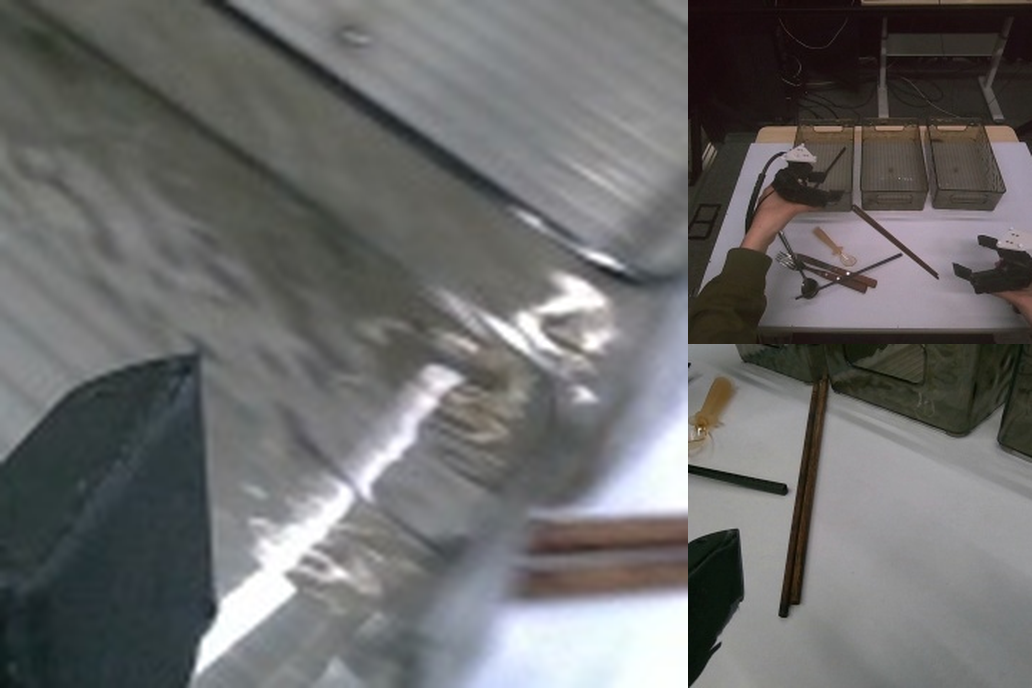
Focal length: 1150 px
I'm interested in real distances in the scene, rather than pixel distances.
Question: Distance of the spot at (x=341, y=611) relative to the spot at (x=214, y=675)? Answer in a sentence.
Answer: The 3D distance between the spot at (x=214, y=675) and the spot at (x=341, y=611) comes to 2.6 cm.

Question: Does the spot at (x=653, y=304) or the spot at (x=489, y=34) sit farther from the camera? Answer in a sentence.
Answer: In terms of distance to the camera, between the spot at (x=653, y=304) and the spot at (x=489, y=34) the larger belongs to the spot at (x=489, y=34).

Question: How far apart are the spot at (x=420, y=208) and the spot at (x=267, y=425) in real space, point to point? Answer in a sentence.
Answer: The direct distance between the spot at (x=420, y=208) and the spot at (x=267, y=425) works out to 6.5 cm.

